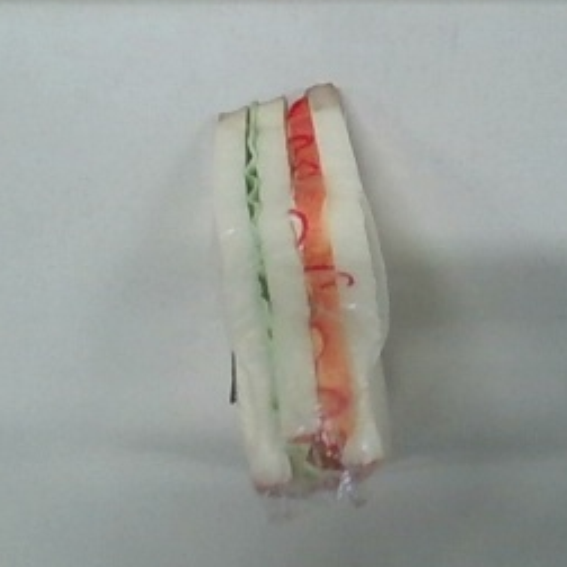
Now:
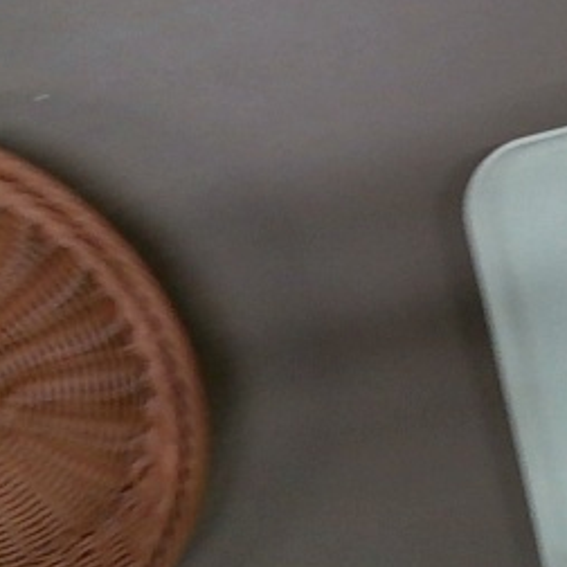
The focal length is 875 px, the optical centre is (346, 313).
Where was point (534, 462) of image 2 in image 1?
out of view
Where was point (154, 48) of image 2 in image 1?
out of view
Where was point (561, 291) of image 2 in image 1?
out of view
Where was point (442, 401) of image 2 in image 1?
out of view
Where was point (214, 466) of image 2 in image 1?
out of view
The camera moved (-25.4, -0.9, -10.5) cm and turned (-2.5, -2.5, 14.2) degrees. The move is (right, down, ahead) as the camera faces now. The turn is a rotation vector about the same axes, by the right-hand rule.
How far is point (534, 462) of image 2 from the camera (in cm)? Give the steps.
In image 1: out of view, so can't triangulate
Depth by eye ≈ 47.5 cm
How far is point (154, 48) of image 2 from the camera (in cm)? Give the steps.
In image 1: out of view, so can't triangulate
Depth by eye ≈ 41.5 cm
